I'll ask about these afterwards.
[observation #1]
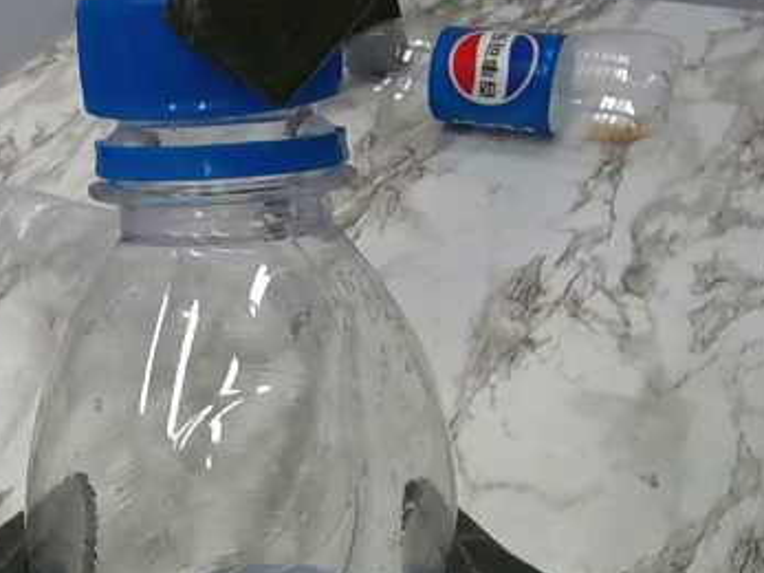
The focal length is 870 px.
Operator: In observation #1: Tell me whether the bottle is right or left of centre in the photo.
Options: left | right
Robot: right
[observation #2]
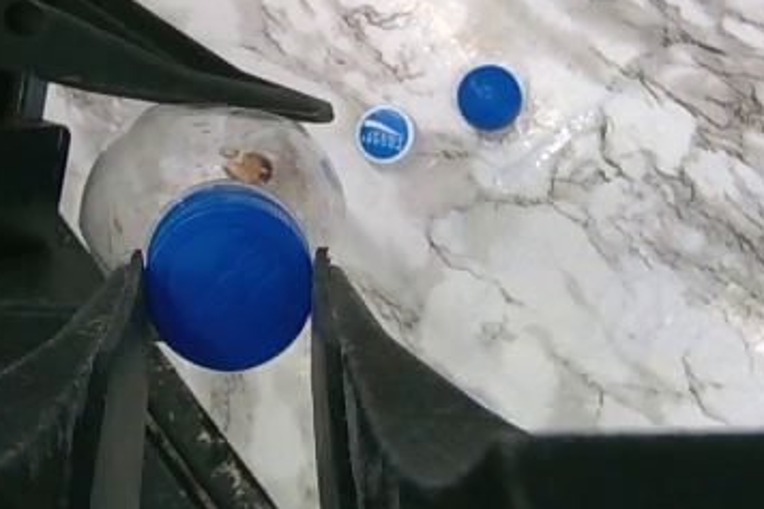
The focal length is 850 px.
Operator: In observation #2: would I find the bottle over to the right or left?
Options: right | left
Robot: left
